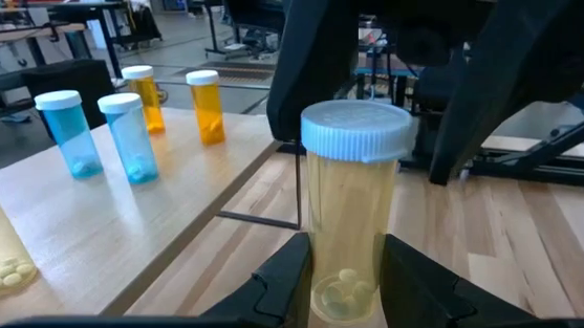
**how long the small bottle at (120,105) in real life
Roughly is fine.**
0.06 m

**Which is closer to the camera if you compare the white cap at (354,130) and the small bottle at (120,105)?**
the white cap

**What gripper opening do I need for the small bottle at (120,105)? Roughly is fine.**
0.02 m

